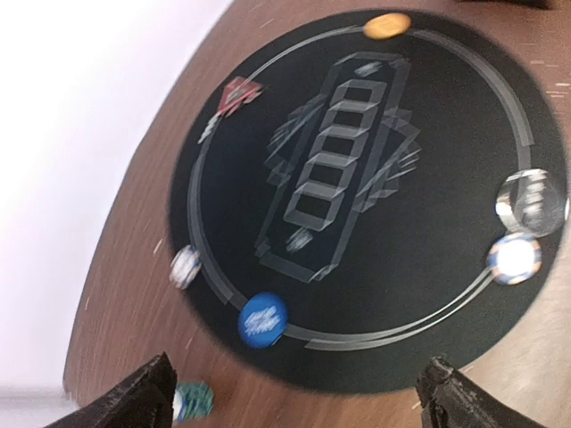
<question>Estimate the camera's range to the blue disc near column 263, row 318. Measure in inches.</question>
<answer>around 11.0 inches</answer>
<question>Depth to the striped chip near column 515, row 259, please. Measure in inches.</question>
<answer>around 7.7 inches</answer>
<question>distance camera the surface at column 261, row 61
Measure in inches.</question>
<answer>around 16.0 inches</answer>
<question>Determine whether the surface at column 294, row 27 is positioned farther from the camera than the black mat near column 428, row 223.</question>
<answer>yep</answer>
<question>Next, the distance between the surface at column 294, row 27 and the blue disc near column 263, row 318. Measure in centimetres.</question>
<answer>around 42.5 centimetres</answer>
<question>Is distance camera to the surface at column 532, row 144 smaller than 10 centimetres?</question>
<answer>nope</answer>
